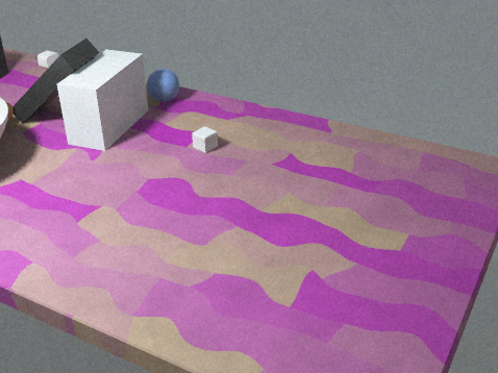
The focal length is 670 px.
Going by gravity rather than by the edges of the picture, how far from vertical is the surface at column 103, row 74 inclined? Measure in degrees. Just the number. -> 90
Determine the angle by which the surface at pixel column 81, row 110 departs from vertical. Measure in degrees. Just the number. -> 0
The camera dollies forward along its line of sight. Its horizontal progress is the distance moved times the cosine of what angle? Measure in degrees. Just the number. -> 33
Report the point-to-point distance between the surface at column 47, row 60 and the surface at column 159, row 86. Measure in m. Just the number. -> 0.29
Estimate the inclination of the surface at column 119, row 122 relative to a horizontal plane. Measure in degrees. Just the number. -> 90
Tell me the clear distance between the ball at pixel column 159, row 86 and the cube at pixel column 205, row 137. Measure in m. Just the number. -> 0.13
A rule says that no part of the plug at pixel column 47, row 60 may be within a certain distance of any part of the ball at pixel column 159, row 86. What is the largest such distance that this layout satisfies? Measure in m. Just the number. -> 0.24
